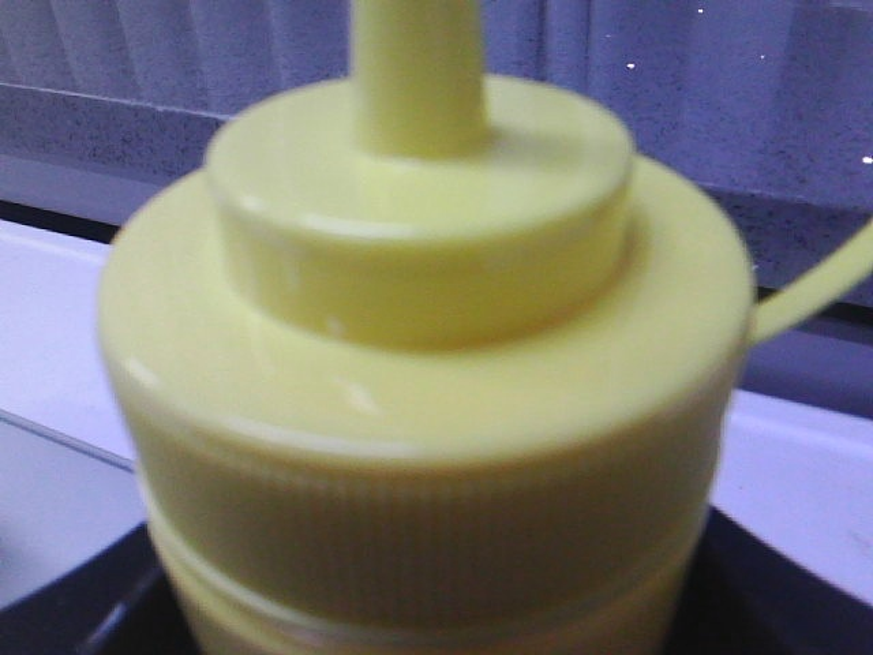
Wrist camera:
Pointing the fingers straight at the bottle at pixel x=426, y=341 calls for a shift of 3 millimetres to the left and 48 millimetres up.
